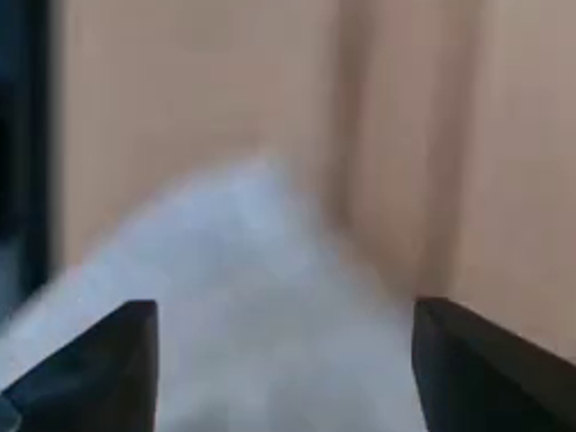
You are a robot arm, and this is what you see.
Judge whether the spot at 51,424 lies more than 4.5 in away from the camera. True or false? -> false
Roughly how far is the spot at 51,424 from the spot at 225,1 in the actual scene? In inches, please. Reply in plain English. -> Taking depth into account, the spot at 51,424 and the spot at 225,1 are 7.5 in apart.
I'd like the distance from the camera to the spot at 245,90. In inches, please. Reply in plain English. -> The distance between the camera and the spot at 245,90 comes out to 9.2 in.
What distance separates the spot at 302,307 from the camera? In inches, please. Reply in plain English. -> From the viewpoint of this photo, the spot at 302,307 is 9.3 in away.
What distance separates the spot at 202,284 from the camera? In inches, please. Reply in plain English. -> From the lens, the spot at 202,284 is about 9.6 in away.
